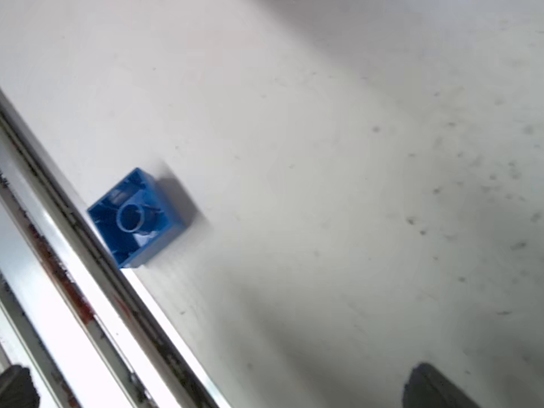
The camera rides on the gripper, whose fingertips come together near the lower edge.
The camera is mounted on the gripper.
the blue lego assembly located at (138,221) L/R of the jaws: Left.
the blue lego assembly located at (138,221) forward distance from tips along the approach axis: 3.6 in.
